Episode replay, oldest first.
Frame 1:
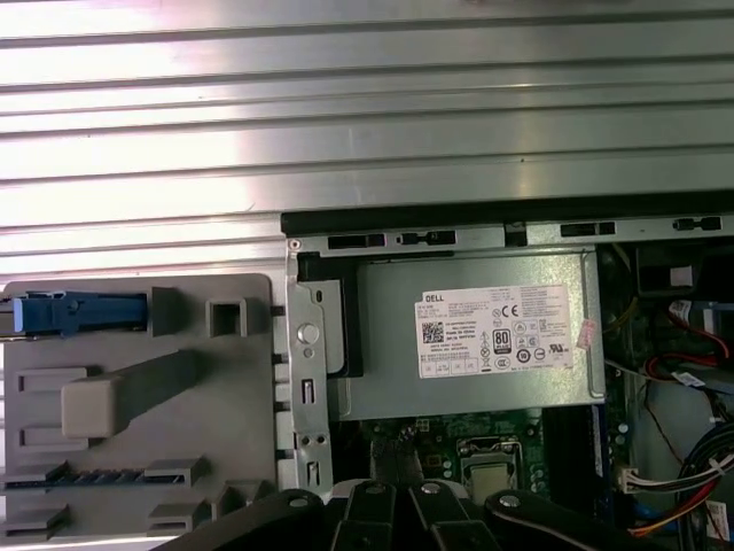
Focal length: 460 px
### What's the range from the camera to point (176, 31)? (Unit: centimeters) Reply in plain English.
Estimated at 38.2 centimetres.

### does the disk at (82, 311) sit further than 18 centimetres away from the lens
Yes

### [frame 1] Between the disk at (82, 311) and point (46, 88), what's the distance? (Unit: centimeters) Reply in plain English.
Just about 24.3 centimetres.

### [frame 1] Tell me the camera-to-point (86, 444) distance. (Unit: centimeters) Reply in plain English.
Roughly 35.3 centimetres.

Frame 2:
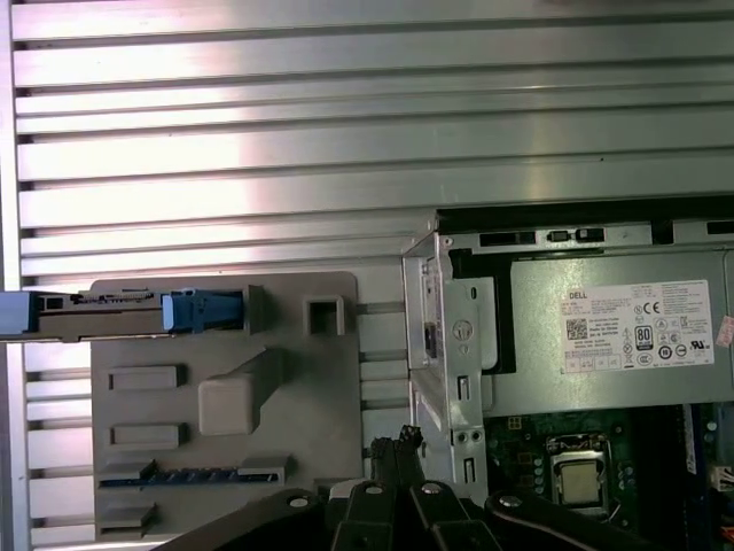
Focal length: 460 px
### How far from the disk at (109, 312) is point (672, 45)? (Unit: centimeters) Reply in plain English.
Estimated: 48.0 centimetres.

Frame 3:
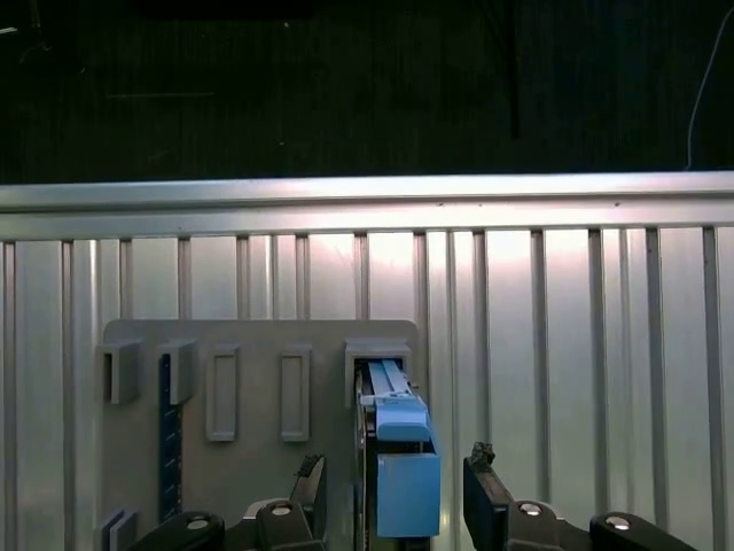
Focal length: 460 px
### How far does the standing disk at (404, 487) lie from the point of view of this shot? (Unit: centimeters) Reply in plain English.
Depth: 14.6 centimetres.

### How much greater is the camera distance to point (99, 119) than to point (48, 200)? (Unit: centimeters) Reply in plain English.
Estimated 80.2 centimetres.

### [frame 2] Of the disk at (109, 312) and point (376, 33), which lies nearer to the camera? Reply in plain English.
I'd say the disk at (109, 312).

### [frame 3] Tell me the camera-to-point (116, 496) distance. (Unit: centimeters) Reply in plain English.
Somewhere near 29.0 centimetres.

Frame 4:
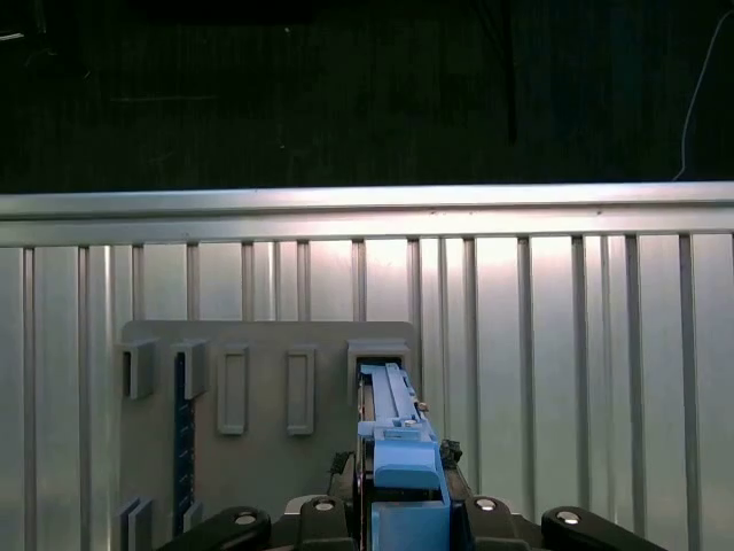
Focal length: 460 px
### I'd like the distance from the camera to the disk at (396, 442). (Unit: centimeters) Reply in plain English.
Roughly 14.4 centimetres from the viewpoint.

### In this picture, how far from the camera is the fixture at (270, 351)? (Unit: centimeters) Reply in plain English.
I'd estimate 31.4 centimetres.

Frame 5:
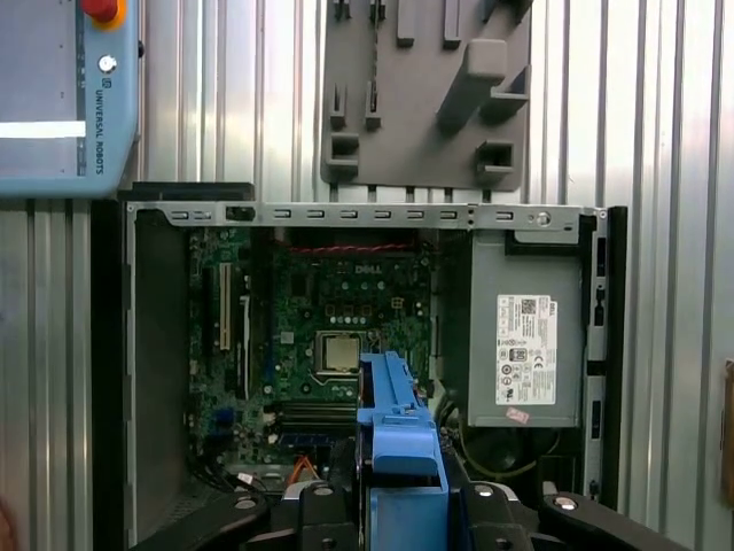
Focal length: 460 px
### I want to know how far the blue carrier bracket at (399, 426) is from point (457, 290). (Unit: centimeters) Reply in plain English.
approx 24.0 centimetres

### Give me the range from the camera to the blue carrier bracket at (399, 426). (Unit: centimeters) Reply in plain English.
About 14.4 centimetres from the camera.

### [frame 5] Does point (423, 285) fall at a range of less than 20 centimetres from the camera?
No

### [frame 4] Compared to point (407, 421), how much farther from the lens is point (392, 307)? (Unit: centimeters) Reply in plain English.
Point (392, 307) is 15.4 centimetres farther back.

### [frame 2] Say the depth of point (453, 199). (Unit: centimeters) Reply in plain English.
Somewhere near 38.3 centimetres.

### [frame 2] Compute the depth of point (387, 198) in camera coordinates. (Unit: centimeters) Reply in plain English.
Estimated at 38.2 centimetres.

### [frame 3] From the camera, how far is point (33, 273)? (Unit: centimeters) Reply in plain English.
The depth is 30.0 centimetres.

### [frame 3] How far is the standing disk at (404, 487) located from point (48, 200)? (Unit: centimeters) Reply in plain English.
The distance is about 29.7 centimetres.

